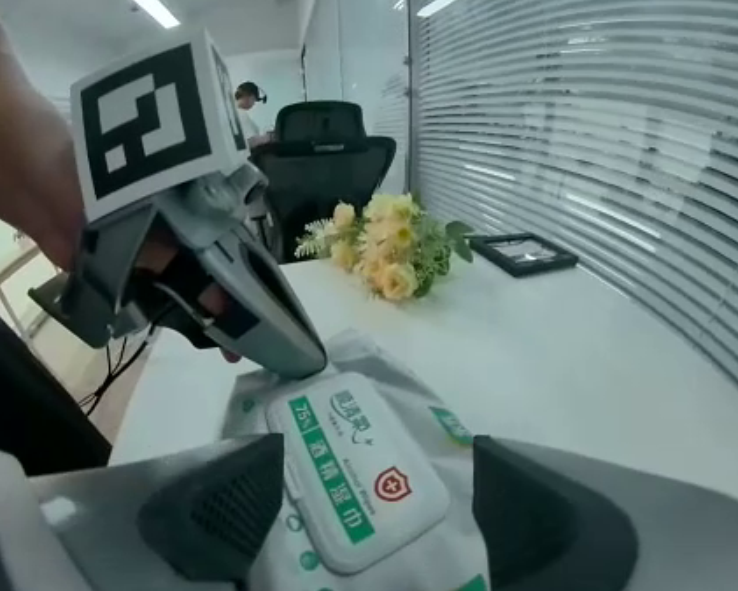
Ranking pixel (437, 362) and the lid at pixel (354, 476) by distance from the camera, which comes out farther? pixel (437, 362)
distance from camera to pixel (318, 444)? about 12.3 centimeters
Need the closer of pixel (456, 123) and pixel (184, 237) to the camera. pixel (184, 237)
